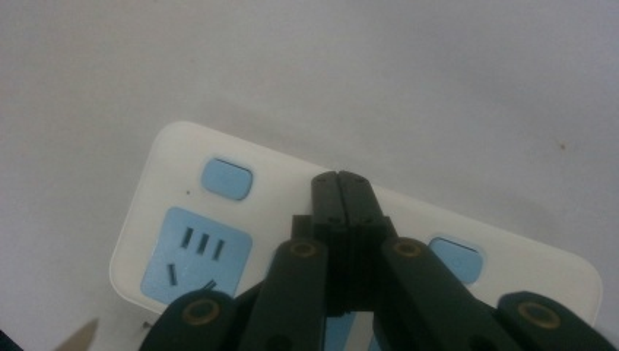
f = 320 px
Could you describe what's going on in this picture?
A dark gripper with its fingers close together reaches over a white and light blue power strip. The strip lies at an angle on a plain, pale surface. The lighting is rather dim, and the gripper hides part of the strip.
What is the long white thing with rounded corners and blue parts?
It looks like a power strip.
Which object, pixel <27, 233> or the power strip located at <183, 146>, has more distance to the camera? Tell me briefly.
Farther: pixel <27, 233>
